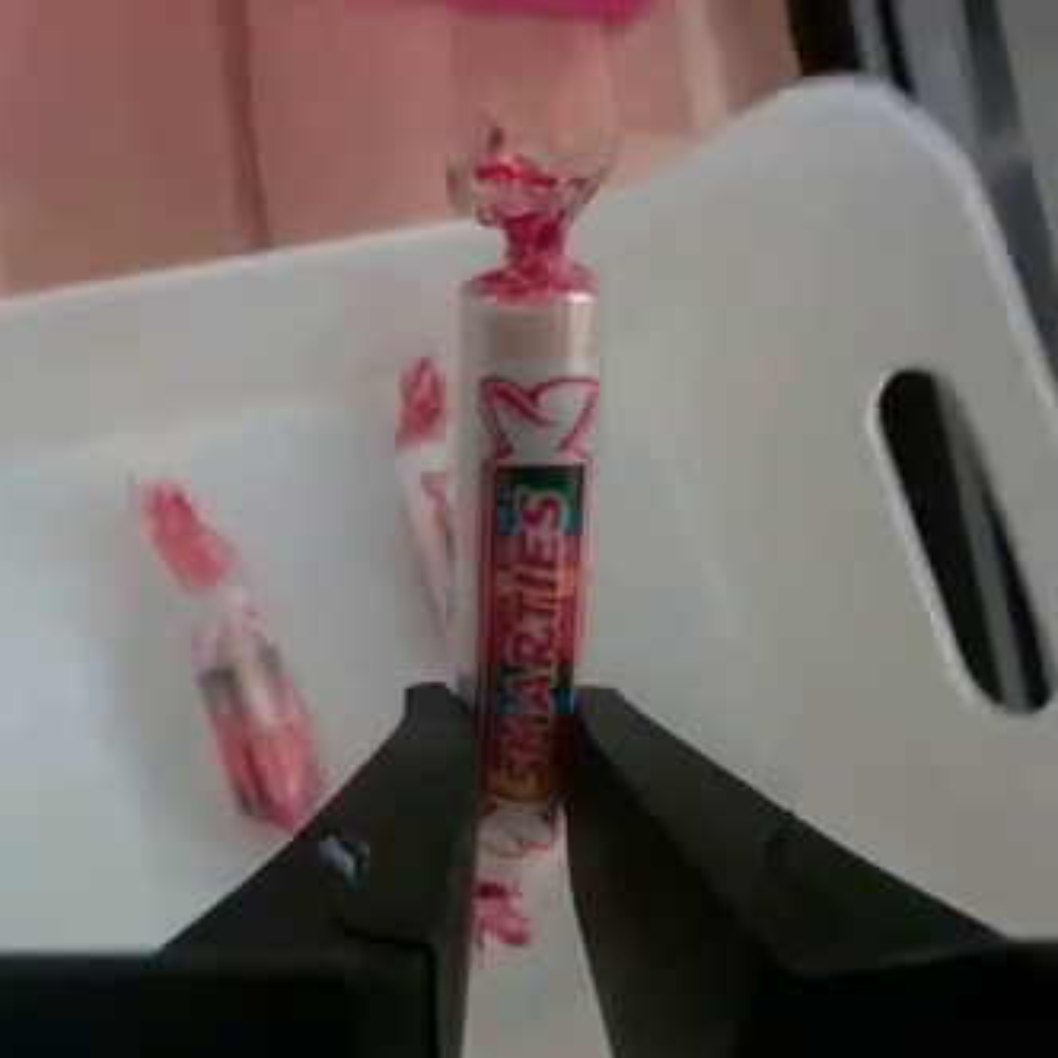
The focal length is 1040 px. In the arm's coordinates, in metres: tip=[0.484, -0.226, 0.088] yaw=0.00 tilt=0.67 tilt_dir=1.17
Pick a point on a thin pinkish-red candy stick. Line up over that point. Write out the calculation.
Thin pinkish-red candy stick: pixel (527, 479)
Where the gripper would land: (540, 746)
Error right in the image ≈ -0.010 m
Error up in the image ≈ 0.021 m
Image right, in the arm's axes = (cos(yaw), sin(yaw)) = (cos(0.00), sin(0.00)) = (1.000, 0.000)
Image up, in the arm's axes = (-sin(yaw), cos(yaw)) = (0.000, 1.000)
Move = error right · image right + error up · image up = -0.010 · (1.000, 0.000) + 0.021 · (0.000, 1.000) = (-0.010, 0.021) m
Target = tip + move = (0.484, -0.226) + (-0.010, 0.021) = (0.474, -0.205) m
Length of the move = √((-0.010)² + 0.021²) = 0.023 m
Lined up already (within 0.02 m)? 0.023 ≥ 0.02, so no
